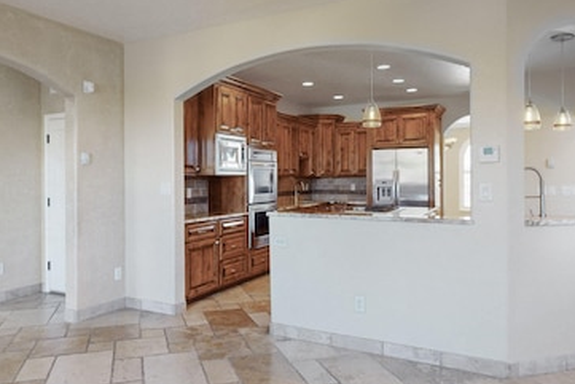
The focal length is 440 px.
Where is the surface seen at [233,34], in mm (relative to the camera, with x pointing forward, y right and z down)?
(4009, -527, -1474)

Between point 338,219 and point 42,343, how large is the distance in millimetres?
2665

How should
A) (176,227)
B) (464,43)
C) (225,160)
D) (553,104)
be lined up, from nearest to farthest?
(464,43) → (176,227) → (225,160) → (553,104)

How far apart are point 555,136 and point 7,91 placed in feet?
23.0

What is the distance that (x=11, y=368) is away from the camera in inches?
116

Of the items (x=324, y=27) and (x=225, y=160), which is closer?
(x=324, y=27)

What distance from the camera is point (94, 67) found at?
4145 millimetres

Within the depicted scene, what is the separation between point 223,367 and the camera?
10.4 feet

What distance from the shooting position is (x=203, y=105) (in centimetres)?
512

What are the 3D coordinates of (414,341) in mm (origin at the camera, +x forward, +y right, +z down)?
(3469, 910, 1107)

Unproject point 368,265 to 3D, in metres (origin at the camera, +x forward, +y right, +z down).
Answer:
(3.60, 0.61, 0.57)

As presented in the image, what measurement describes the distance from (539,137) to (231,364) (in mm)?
5414

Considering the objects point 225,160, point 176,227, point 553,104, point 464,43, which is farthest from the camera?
point 553,104

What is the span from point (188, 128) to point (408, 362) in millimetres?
3201

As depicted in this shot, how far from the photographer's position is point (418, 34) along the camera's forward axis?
338cm

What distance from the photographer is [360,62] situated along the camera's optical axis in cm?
558

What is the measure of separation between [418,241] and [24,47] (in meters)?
3.59

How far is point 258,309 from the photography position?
15.2 ft

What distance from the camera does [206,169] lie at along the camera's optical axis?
16.8ft

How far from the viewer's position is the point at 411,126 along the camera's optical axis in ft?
25.1

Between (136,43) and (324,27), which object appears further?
(136,43)

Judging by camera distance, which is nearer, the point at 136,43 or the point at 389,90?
the point at 136,43

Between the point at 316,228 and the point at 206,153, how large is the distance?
198cm
